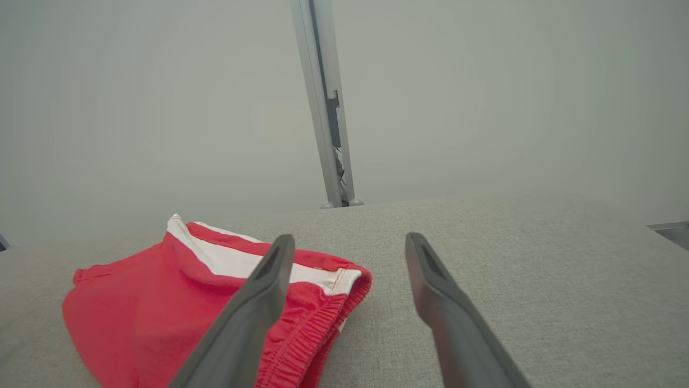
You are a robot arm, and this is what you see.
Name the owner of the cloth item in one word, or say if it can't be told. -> Unknown
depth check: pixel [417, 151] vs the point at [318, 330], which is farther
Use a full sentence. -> Comparing pixel [417, 151] with the point at [318, 330], the object at greater depth is pixel [417, 151].
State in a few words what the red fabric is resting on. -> A grey, speckled surface
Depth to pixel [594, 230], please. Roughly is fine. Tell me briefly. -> The depth of pixel [594, 230] is 11in.
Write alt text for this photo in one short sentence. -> A gripper reaches toward a crumpled red garment with white stripes on a grey surface.
